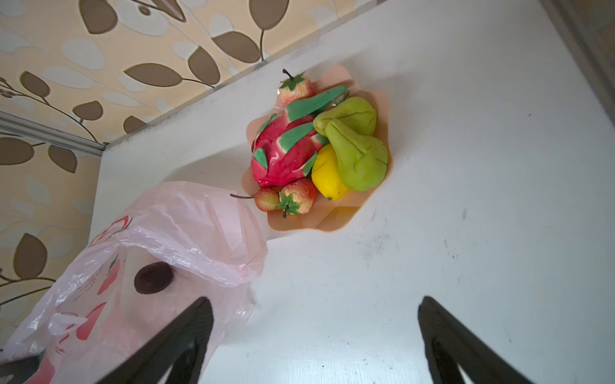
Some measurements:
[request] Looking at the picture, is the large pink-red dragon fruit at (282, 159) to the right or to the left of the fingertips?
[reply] Left.
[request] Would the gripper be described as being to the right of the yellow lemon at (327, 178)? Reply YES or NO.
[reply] NO.
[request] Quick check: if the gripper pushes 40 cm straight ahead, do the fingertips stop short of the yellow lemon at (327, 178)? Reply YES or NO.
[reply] NO.
